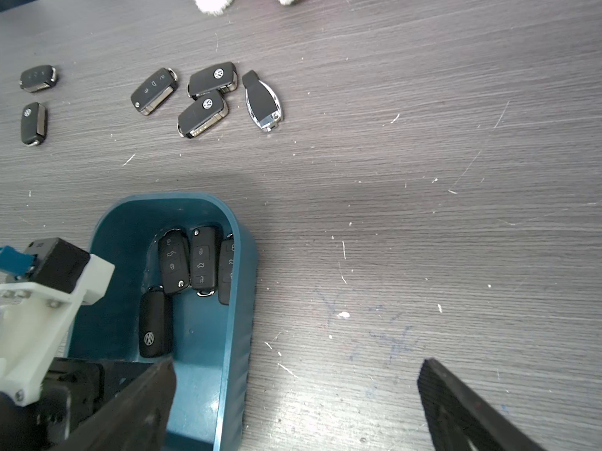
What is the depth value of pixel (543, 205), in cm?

Somewhere near 21 centimetres.

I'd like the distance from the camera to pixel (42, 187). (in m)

Roughly 0.40 metres from the viewpoint.

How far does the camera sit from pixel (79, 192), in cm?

37 centimetres.

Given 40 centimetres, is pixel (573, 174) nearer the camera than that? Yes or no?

yes

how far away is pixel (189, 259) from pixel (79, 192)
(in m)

My estimate is 0.24 metres.

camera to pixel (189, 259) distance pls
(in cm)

The camera is 27 centimetres from pixel (189, 259).

